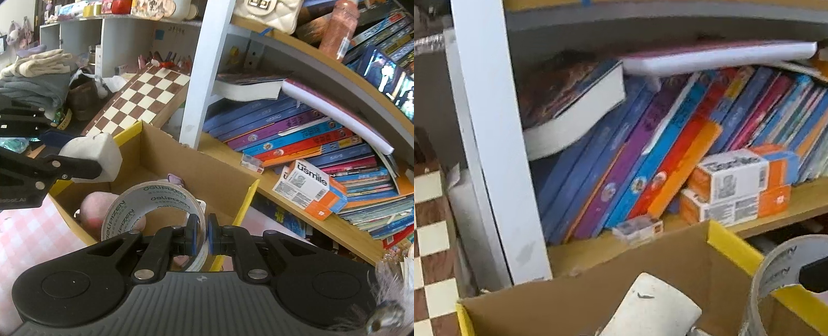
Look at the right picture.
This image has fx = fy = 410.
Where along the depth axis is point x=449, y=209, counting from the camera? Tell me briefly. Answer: Point x=449, y=209 lies at roughly 38.8 centimeters from the camera.
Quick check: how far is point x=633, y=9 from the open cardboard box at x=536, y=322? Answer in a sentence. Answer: The straight-line distance between point x=633, y=9 and the open cardboard box at x=536, y=322 is 35.5 centimeters.
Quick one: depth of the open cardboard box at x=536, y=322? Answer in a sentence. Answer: The open cardboard box at x=536, y=322 has a depth from the camera of 31.5 centimeters.
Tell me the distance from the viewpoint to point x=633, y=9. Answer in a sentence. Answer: From the viewpoint of this photo, point x=633, y=9 is 46.0 centimeters away.
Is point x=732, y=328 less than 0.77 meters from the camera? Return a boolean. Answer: True
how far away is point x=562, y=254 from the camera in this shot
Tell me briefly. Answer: Point x=562, y=254 sits 46.6 centimeters from the camera.
